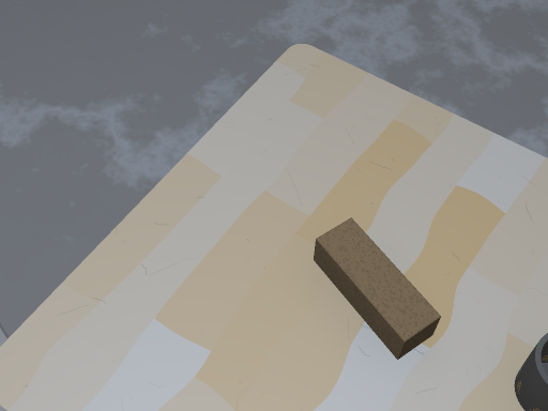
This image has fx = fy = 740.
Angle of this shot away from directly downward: 35°
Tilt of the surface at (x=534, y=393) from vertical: 1°
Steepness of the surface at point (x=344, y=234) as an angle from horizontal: 0°
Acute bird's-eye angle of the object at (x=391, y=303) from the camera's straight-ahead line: 36°
